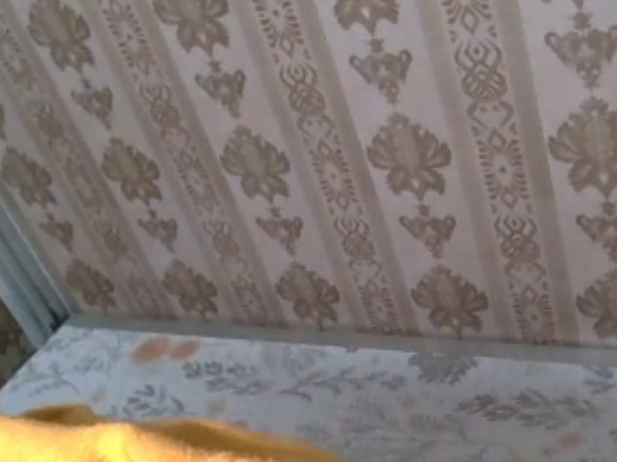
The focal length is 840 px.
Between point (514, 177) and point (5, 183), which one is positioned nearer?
point (514, 177)

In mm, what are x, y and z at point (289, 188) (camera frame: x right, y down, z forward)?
(-15, -35, 704)

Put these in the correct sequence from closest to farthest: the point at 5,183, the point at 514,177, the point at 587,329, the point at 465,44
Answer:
the point at 465,44 → the point at 514,177 → the point at 587,329 → the point at 5,183

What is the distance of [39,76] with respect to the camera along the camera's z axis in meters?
0.763

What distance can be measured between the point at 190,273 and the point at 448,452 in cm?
35.1

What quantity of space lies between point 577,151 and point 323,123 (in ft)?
0.628

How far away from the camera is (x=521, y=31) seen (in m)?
0.531

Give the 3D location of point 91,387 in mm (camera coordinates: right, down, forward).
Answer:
(-206, 150, 799)

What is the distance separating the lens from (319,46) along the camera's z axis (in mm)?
609

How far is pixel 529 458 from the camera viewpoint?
21.80 inches

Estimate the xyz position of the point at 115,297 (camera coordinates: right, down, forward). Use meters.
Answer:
(-0.208, 0.073, 0.919)

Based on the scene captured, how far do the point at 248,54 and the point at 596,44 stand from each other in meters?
0.255

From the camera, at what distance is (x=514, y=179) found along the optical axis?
59.5cm

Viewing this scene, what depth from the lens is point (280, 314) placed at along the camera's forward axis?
0.806 meters

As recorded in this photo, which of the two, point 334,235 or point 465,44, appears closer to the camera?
point 465,44

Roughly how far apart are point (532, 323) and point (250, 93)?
0.287 metres

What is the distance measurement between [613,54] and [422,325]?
0.975 ft

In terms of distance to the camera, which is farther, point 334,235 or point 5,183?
point 5,183

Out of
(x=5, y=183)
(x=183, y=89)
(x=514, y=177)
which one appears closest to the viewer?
(x=514, y=177)

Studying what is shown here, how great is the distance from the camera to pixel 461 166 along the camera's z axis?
611mm

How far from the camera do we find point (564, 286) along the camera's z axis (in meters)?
0.629

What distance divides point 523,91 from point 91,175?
43.4 cm

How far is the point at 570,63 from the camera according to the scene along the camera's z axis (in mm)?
526
